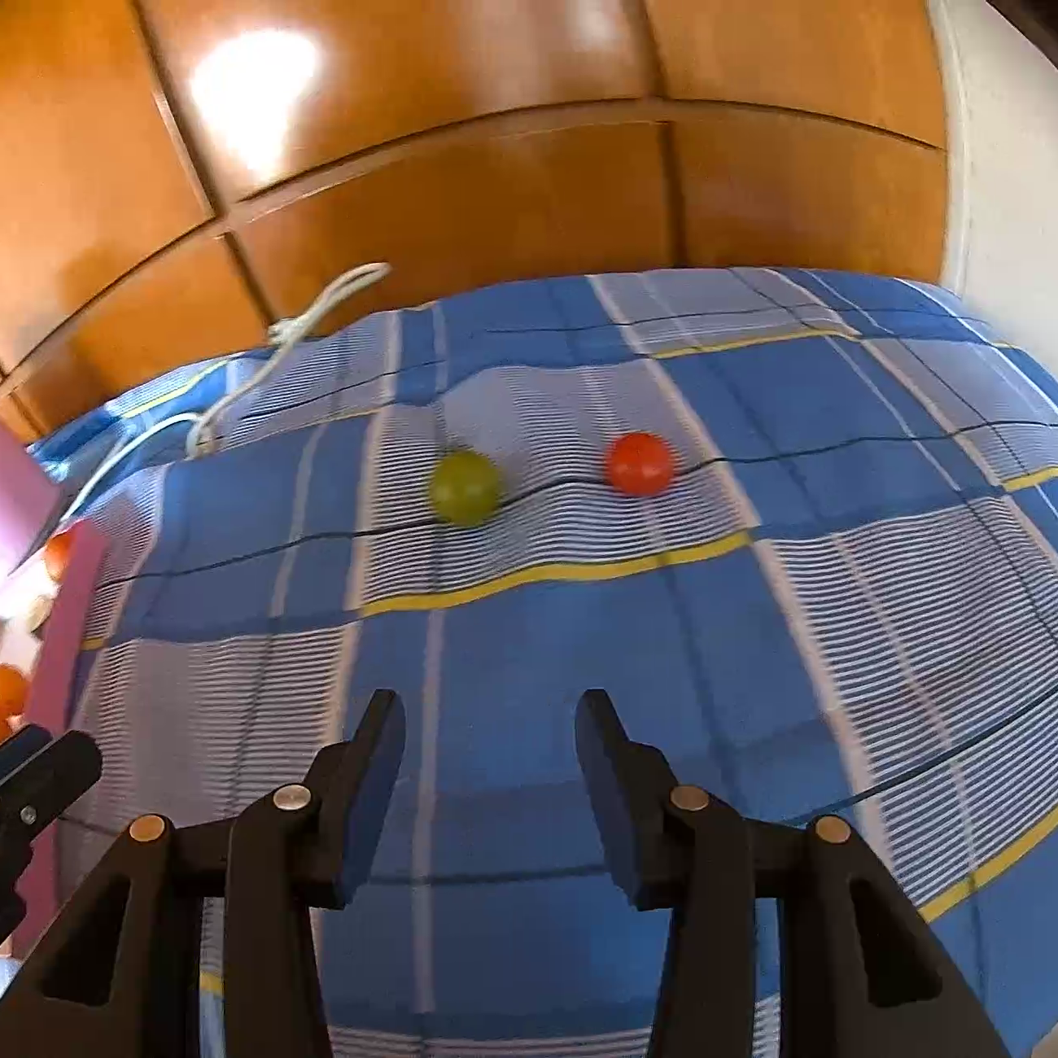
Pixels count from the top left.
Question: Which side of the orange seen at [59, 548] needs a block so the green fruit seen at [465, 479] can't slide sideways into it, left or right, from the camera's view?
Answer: right

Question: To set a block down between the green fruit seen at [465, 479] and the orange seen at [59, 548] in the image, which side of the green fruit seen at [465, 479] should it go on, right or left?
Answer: left

